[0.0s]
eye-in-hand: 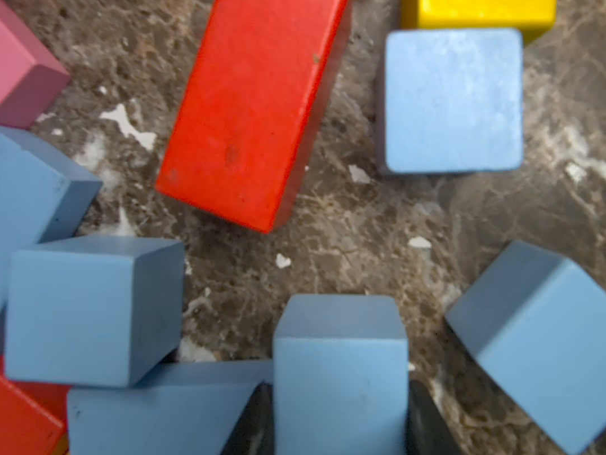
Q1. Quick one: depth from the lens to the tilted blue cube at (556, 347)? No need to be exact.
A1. Close to 8 centimetres.

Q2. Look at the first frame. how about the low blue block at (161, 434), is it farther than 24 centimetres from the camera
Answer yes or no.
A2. no

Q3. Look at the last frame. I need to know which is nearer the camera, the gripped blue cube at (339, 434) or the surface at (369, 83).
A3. Pretty sure it's the gripped blue cube at (339, 434).

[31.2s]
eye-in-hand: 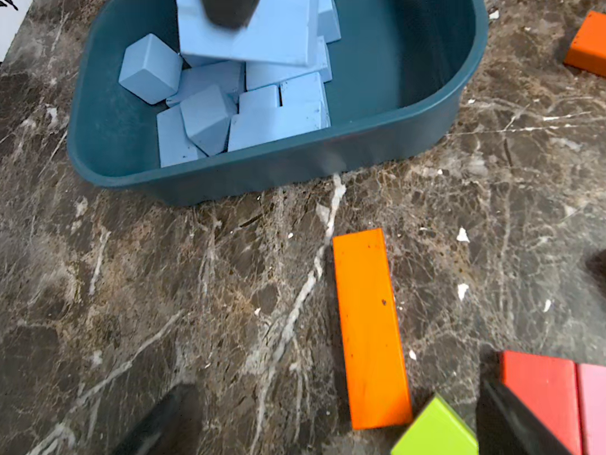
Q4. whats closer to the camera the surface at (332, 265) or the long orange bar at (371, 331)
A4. The long orange bar at (371, 331) is the nearer one.

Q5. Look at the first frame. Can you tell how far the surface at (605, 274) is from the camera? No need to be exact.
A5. Around 11 centimetres.

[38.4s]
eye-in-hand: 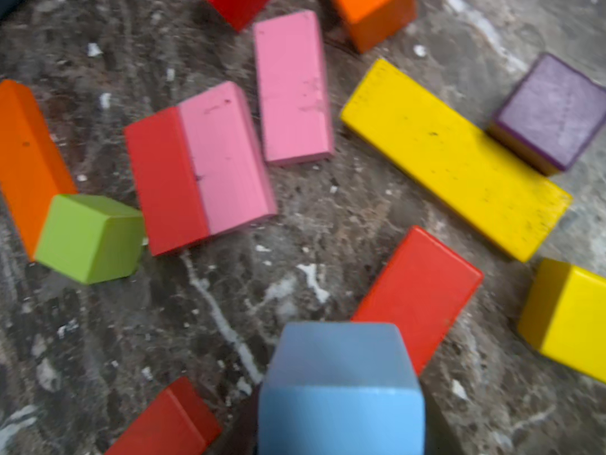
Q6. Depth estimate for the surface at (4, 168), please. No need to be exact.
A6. Approximately 21 centimetres.

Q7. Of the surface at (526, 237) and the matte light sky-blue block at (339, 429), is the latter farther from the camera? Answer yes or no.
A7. no

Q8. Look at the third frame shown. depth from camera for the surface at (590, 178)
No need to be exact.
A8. The camera is 14 centimetres from the surface at (590, 178).

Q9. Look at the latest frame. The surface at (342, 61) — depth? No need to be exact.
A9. Estimated at 17 centimetres.

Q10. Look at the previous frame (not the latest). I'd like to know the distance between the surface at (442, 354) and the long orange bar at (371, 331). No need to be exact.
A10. approx 4 centimetres

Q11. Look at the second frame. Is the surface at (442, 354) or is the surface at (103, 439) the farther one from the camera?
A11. The surface at (103, 439).

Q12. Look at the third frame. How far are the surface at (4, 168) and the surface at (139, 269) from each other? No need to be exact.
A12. roughly 9 centimetres

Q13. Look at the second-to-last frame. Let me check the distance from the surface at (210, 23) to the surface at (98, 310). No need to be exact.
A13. Best guess: 20 centimetres.

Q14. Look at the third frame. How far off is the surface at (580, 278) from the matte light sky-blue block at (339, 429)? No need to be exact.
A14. approx 10 centimetres

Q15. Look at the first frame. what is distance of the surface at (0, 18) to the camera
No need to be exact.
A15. Depth: 11 centimetres.

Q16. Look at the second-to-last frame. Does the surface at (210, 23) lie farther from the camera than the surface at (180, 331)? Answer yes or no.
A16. no

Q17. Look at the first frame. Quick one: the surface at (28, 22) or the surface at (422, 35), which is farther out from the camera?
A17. The surface at (28, 22) is further.

